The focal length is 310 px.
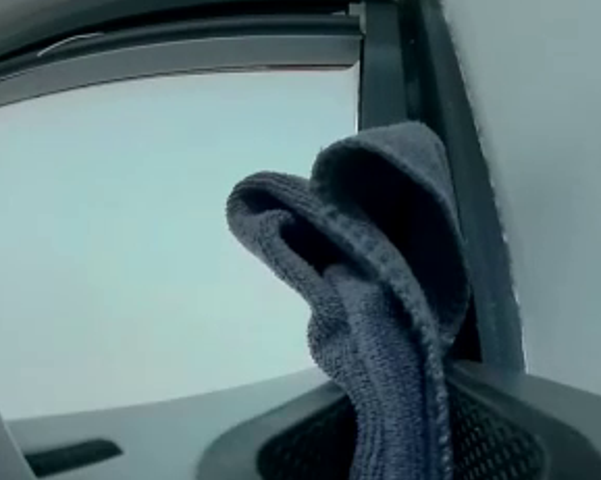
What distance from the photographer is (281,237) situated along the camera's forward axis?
0.10 metres

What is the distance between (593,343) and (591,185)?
4.9cm

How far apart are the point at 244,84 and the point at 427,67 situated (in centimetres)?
26.3

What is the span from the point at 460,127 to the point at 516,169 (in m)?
0.05

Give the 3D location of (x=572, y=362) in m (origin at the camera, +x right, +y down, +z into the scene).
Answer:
(0.084, 0.044, 0.073)

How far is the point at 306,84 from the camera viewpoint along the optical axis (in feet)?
1.20

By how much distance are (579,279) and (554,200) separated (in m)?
0.03

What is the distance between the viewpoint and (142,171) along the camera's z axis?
37.3cm

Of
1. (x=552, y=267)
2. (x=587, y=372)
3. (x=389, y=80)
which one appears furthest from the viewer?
(x=389, y=80)

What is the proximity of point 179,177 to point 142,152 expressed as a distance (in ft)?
0.22

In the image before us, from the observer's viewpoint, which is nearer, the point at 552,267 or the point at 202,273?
the point at 552,267

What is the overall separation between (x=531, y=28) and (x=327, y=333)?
0.14 metres

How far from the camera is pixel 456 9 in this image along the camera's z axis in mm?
170

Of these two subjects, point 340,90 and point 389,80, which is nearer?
point 389,80

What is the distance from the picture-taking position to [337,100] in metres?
0.35

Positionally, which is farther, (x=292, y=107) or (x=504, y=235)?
(x=292, y=107)

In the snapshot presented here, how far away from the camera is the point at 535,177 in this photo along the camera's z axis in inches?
3.70

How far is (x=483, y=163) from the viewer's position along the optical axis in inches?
5.33

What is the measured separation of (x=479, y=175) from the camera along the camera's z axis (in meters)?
0.13

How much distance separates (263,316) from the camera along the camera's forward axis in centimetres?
30.7

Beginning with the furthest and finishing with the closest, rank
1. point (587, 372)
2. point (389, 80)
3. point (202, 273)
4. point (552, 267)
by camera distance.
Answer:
point (202, 273) > point (389, 80) > point (552, 267) > point (587, 372)

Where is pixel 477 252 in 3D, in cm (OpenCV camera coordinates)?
(7.4, 0.7, 11.9)

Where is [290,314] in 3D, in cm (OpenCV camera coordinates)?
(-1.1, 6.9, 30.2)
